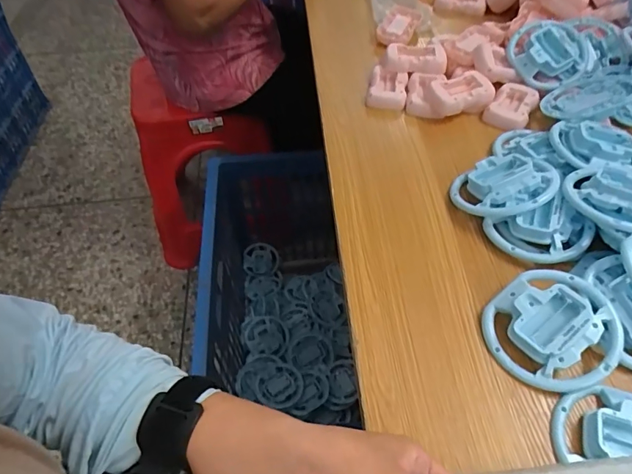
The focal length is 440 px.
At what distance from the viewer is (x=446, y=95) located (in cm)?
57.6

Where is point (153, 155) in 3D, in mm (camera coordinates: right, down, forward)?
(-408, -203, 1107)

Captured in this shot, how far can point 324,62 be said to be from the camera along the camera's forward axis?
0.691 meters

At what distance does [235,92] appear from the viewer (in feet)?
2.968

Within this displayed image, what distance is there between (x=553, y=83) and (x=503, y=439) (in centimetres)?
47.5

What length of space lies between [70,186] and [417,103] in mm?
1340

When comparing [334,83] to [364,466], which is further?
[334,83]

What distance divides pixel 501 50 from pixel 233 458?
0.609m

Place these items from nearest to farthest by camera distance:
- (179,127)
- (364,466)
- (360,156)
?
(364,466)
(360,156)
(179,127)

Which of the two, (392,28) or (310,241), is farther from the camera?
(310,241)

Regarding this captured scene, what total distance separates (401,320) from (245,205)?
795 mm

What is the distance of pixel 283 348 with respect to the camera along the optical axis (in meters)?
1.056

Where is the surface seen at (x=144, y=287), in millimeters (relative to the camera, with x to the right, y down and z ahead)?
(-493, 145, 1256)

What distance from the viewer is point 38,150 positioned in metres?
1.626

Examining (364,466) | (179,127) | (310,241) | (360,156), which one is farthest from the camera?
(310,241)

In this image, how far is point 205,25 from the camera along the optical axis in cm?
79.1

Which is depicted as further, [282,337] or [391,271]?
[282,337]

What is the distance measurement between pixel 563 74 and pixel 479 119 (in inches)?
5.29

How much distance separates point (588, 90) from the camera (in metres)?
0.560

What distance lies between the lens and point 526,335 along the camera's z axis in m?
0.362

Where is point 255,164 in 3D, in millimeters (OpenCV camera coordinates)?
(-137, -162, 991)

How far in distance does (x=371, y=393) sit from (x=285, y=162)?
2.329ft

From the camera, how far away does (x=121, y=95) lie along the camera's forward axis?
6.026ft
